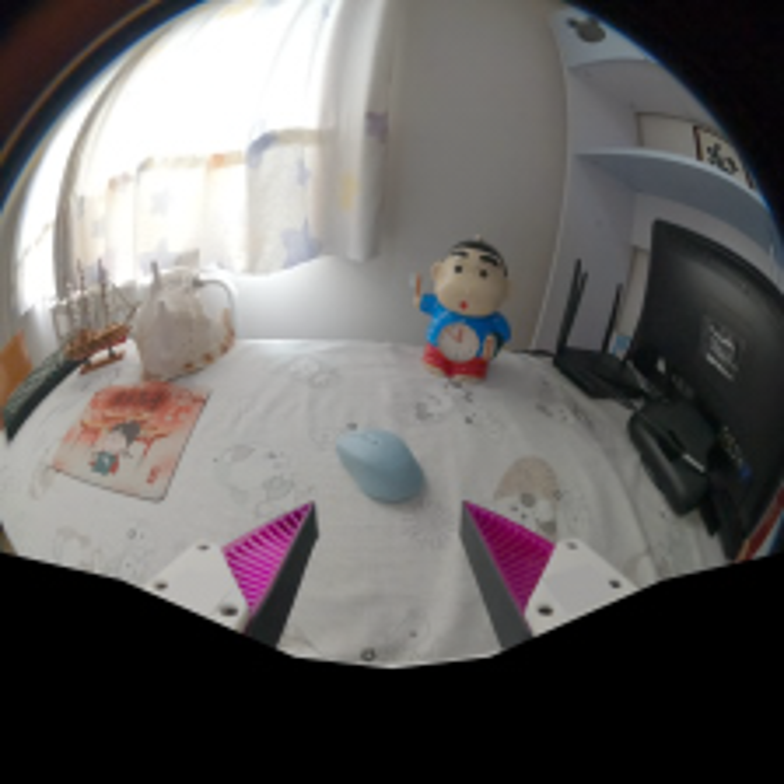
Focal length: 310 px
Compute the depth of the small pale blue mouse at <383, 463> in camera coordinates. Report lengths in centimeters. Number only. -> 28.3
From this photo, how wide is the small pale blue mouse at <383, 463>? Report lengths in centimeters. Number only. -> 5.4
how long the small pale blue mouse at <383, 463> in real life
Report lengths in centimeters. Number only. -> 8.4
